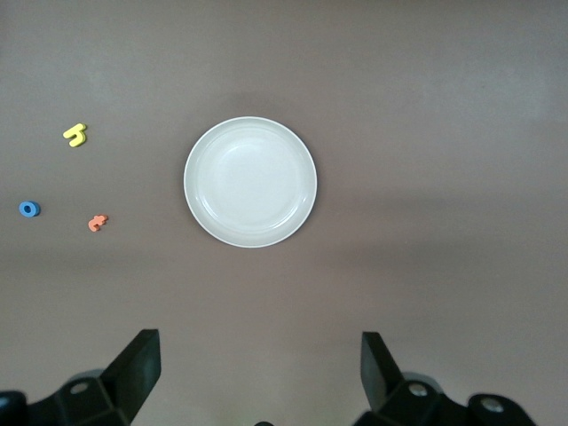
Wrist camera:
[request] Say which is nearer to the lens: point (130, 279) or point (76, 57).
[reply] Point (76, 57).
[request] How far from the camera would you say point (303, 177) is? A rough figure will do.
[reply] 526 mm, roughly.
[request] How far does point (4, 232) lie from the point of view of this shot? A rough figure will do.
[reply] Around 544 mm.
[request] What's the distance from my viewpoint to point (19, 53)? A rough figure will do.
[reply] Maybe 483 mm.
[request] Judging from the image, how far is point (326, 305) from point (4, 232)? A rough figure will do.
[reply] That's roughly 536 mm.
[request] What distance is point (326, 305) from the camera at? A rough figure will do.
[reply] Maybe 590 mm.
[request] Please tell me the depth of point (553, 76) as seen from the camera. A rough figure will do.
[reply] About 514 mm from the camera.
